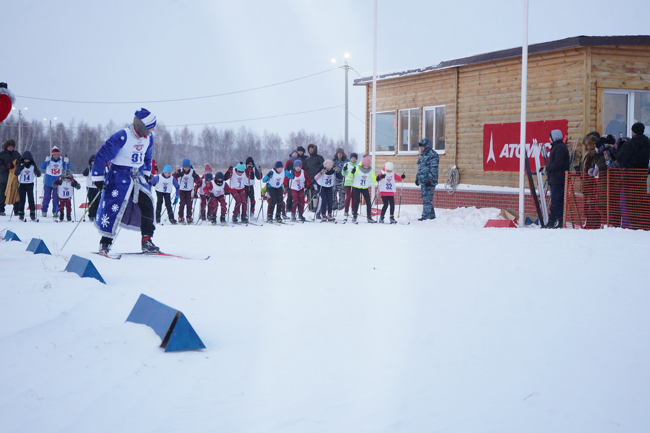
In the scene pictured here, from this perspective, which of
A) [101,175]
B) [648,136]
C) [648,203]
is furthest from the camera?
[648,136]

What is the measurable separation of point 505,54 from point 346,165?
4.73 m

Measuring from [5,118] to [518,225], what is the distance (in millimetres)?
9833

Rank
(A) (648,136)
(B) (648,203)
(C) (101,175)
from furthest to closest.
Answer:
(A) (648,136) → (B) (648,203) → (C) (101,175)

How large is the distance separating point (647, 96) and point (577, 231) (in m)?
5.33

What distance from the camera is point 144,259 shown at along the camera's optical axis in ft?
21.9

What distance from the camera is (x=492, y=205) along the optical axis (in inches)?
586

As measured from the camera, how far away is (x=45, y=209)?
14.4 meters

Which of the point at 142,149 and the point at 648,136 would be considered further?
the point at 648,136

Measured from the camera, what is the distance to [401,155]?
58.3ft

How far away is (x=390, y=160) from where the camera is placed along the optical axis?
59.6 feet

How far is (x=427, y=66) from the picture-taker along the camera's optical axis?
1623 cm

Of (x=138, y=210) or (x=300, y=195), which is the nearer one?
(x=138, y=210)

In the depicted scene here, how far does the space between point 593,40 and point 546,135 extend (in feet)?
7.50

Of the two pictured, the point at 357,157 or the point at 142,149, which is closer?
the point at 142,149

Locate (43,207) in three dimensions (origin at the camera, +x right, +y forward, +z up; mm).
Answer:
(-6904, 14250, 219)

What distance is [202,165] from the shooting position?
7656 centimetres

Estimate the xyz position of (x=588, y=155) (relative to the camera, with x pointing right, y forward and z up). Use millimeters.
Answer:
(4882, 10781, 1139)

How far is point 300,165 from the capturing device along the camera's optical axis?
45.8ft

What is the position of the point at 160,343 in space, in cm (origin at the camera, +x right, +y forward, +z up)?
(-97, 341, -74)

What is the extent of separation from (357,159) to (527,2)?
5078 millimetres

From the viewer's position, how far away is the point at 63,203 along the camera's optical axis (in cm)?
1383

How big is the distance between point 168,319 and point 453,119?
45.2 feet
